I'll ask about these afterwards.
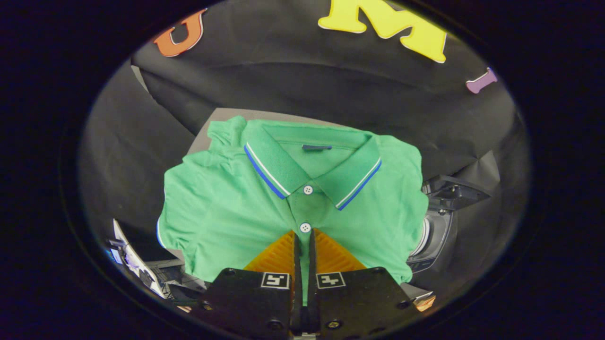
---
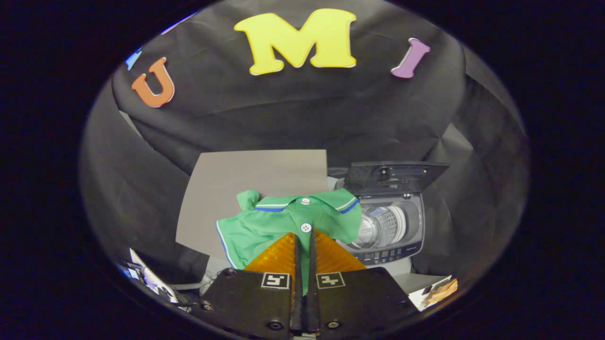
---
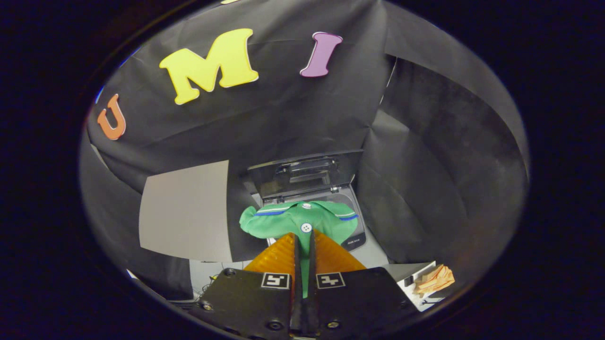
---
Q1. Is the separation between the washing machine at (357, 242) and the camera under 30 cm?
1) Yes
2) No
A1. 2)

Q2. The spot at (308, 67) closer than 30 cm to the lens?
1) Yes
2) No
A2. 2)

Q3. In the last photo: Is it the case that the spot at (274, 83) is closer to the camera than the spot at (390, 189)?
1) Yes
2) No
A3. 1)

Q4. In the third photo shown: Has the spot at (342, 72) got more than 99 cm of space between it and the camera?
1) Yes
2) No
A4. 2)

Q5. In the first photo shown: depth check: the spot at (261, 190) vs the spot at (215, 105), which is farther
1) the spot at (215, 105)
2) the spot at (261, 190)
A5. 1)

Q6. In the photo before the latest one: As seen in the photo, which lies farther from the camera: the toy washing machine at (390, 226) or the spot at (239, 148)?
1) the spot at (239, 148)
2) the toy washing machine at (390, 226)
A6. 1)

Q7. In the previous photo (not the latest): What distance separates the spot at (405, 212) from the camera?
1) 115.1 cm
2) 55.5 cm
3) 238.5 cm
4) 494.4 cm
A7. 2)

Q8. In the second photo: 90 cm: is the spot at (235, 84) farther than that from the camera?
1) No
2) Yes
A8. 1)

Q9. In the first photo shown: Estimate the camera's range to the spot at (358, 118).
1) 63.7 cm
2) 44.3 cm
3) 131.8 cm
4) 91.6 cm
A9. 1)

